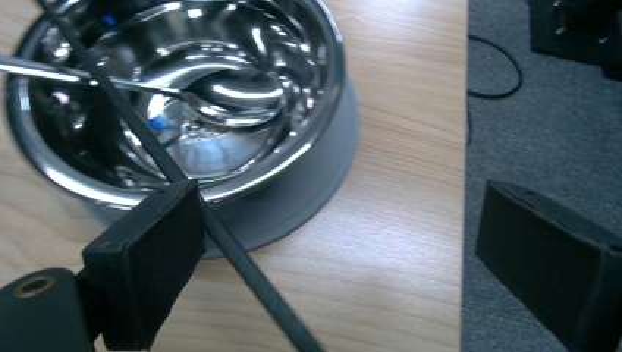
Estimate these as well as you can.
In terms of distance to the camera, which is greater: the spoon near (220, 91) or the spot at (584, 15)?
That's the spot at (584, 15).
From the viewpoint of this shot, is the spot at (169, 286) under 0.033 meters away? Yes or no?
no
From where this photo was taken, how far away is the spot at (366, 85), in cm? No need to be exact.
Maybe 19 centimeters.
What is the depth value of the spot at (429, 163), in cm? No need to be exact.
That's 17 centimeters.
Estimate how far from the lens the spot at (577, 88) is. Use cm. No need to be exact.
102 centimeters, roughly.
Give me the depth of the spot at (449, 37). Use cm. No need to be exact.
21 centimeters or so.
